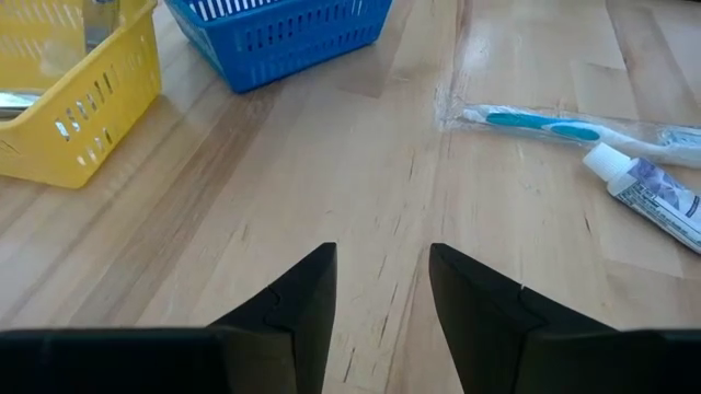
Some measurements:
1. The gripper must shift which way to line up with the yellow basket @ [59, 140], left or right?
Left
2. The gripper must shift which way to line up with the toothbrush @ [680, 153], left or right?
Right
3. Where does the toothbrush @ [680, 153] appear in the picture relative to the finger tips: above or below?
Above
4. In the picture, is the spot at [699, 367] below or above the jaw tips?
Below
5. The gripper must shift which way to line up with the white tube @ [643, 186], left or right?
Right
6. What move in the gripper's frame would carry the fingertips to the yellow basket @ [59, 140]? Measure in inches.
5.8 in to the left / 1.0 in up / 2.6 in forward
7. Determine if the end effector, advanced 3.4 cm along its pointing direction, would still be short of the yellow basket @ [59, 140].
Yes
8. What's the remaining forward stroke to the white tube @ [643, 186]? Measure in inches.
3.4 in
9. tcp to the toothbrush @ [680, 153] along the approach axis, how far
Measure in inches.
4.9 in
